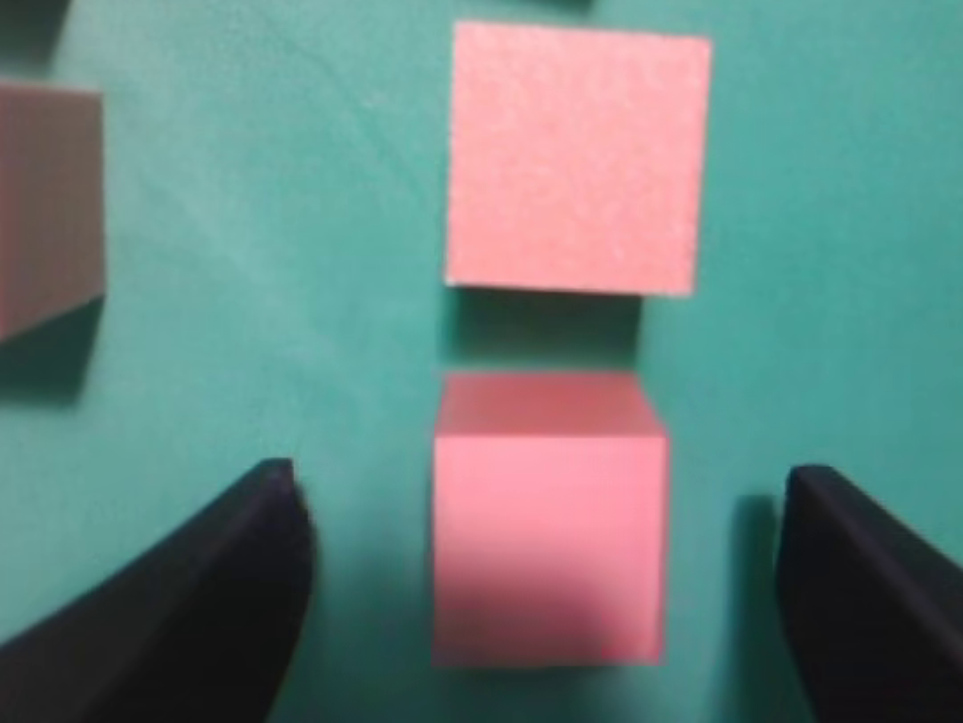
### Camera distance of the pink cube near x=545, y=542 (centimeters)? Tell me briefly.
Relative to the camera, the pink cube near x=545, y=542 sits at a depth of 10.8 centimeters.

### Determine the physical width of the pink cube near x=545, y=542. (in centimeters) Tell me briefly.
The width across the pink cube near x=545, y=542 works out to 2.9 centimeters.

